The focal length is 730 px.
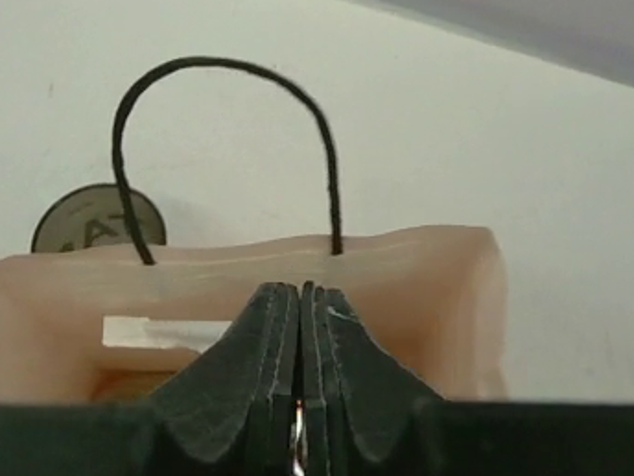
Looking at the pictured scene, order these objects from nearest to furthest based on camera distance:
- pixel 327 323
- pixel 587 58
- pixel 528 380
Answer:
pixel 327 323
pixel 528 380
pixel 587 58

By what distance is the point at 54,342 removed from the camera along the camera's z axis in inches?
13.20

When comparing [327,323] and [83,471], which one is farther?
[327,323]

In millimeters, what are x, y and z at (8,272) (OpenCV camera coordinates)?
(-121, 13, 282)

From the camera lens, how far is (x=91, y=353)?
37.1cm

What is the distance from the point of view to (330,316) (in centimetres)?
11.7

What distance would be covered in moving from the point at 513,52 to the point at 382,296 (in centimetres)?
40.8

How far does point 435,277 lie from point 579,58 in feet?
1.403

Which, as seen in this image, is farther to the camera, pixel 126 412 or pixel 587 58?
pixel 587 58

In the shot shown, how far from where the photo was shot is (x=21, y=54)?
0.645m

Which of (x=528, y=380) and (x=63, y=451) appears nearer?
(x=63, y=451)

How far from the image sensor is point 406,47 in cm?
66.5

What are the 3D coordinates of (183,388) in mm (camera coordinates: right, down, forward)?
(-16, 18, 89)

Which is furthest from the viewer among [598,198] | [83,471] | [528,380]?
[598,198]

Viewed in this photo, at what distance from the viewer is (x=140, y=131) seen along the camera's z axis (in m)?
0.617

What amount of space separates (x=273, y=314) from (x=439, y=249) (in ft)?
0.641

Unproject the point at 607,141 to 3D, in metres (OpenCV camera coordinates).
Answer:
(0.253, -0.085, 0.632)

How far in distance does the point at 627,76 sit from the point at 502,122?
0.134m

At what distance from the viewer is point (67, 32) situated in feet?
2.155

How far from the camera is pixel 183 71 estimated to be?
0.645 metres

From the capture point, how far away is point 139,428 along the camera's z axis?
34 millimetres

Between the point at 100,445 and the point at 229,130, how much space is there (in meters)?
0.601

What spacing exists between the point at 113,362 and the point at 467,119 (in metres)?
0.382
